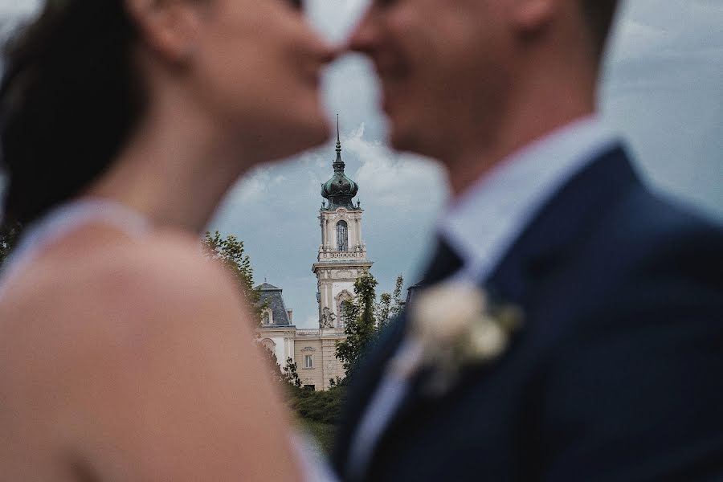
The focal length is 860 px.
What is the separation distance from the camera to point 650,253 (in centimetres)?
157

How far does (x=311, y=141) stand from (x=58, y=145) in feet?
1.82

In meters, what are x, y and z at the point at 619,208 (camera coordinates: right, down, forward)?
(0.51, -0.06, 1.72)

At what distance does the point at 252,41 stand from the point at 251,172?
33 cm

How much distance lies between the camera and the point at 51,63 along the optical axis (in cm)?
187

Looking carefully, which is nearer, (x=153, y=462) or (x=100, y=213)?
(x=153, y=462)

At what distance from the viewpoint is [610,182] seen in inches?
69.8

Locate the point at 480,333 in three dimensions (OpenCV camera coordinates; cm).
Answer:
(22, 17, 160)

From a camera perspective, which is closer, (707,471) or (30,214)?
(707,471)

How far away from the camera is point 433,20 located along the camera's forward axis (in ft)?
6.10

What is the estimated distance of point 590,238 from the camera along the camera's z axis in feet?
5.56

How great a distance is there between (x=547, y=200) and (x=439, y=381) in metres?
0.44

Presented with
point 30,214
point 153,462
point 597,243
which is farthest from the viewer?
point 30,214

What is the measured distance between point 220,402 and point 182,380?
2.8 inches

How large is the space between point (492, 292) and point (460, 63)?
494mm

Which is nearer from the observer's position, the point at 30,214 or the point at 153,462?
the point at 153,462

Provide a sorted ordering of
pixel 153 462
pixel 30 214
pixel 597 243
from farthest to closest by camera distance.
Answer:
pixel 30 214
pixel 597 243
pixel 153 462

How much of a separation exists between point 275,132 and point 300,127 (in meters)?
0.06

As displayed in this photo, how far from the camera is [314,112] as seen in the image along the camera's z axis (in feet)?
6.15

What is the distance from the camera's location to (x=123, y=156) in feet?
5.98

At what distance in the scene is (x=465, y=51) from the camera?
71.9 inches

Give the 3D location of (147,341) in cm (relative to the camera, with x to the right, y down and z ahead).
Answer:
(-35, 16, 141)

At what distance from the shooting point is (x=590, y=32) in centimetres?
188
